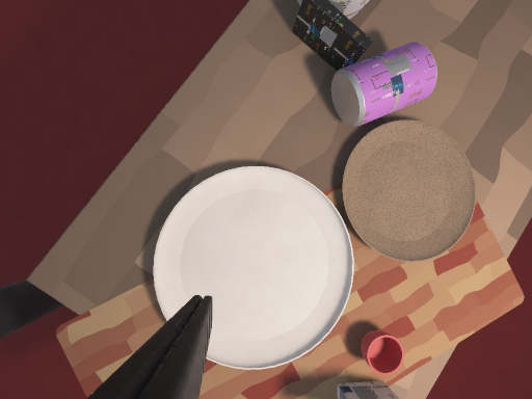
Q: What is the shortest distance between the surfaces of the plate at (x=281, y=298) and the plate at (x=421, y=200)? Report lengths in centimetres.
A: 1 cm
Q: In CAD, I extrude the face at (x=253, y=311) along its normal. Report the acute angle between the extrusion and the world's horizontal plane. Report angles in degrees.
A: 90 degrees
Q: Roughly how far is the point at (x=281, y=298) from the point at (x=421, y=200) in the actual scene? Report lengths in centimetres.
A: 24 cm
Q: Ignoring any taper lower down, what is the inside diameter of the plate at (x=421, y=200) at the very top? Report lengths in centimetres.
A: 19 cm
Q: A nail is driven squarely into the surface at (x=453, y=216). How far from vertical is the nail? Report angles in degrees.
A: 24 degrees
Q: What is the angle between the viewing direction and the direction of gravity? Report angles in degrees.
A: 8 degrees
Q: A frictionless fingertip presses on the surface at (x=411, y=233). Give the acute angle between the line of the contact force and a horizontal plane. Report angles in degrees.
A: 90 degrees
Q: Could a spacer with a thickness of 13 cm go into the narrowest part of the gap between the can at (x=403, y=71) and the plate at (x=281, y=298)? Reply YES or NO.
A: NO
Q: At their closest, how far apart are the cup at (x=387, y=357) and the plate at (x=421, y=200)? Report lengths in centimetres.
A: 9 cm
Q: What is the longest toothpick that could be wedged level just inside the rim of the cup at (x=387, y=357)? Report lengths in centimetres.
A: 4 cm
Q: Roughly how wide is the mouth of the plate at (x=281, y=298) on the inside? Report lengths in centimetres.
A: 25 cm
